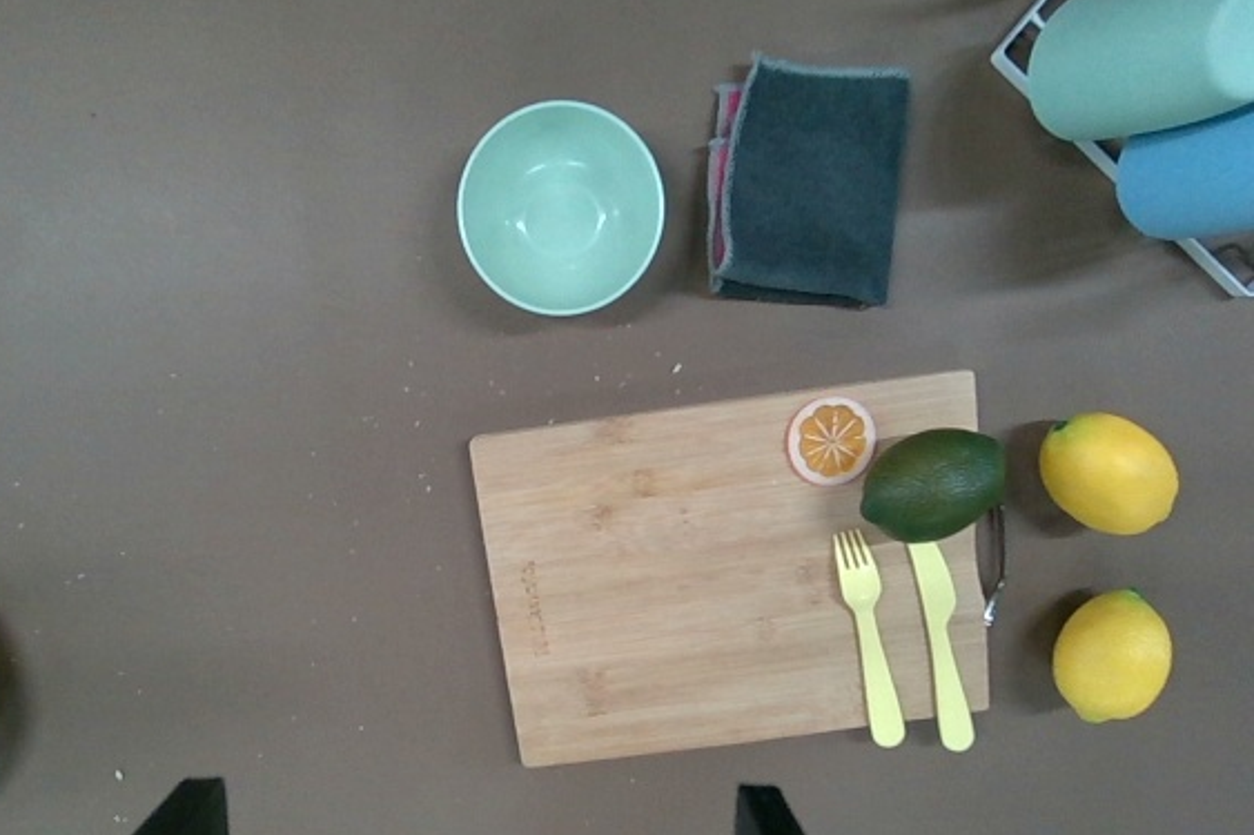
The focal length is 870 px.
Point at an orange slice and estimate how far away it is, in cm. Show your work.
Location: (831, 433)
Edges: (787, 440), (876, 440)
Apparent size = 876 - 787 = 89 px
True size ~ 5.7 cm
Distance from the camera = focal length * true size / apparent size = 870 * 5.7 / 89 = 55.7 cm
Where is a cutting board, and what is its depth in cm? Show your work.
Location: (671, 615)
Edges: (721, 403), (764, 739)
Apparent size = sqrt((764 - 721)**2 + (739 - 403)**2) = 339 px
True size ~ 23.7 cm
Distance from the camera = focal length * true size / apparent size = 870 * 23.7 / 339 = 60.8 cm
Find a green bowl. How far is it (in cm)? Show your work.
Location: (564, 192)
Edges: (560, 101), (560, 315)
Apparent size = 315 - 101 = 214 px
True size ~ 12.1 cm
Distance from the camera = focal length * true size / apparent size = 870 * 12.1 / 214 = 49.2 cm
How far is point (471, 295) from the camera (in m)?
0.562
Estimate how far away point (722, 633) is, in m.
0.586
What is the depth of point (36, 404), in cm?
58.5
